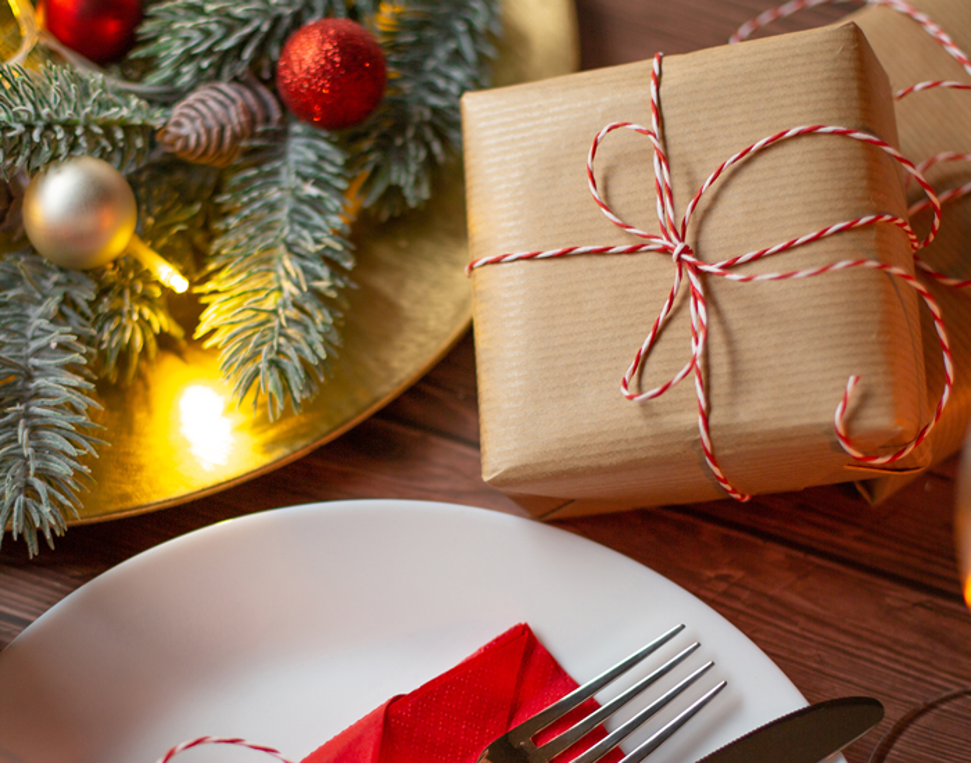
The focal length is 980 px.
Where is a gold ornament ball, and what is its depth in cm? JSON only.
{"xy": [79, 212], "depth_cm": 30.5}
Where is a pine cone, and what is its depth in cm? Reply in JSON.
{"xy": [218, 121], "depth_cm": 32.6}
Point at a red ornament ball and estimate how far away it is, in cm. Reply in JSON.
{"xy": [332, 74], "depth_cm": 32.1}
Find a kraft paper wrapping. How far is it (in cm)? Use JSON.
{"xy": [622, 294], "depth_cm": 29.5}
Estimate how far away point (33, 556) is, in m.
0.336
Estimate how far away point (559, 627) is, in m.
0.323
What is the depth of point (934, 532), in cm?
34.6
